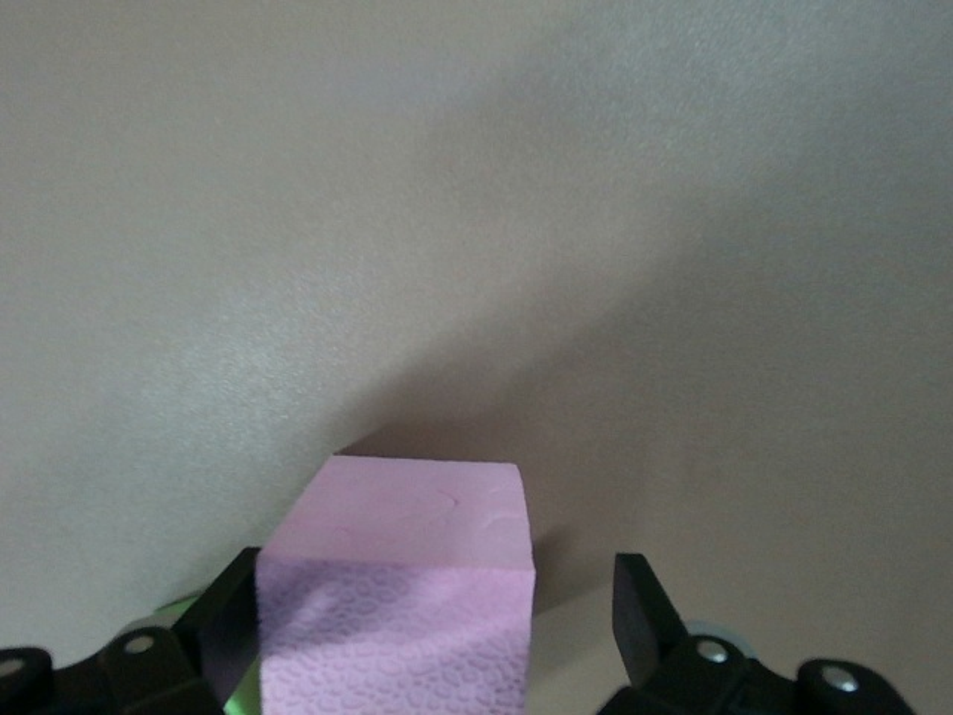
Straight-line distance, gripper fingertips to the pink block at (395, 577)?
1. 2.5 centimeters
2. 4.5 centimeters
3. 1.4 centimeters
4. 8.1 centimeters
2
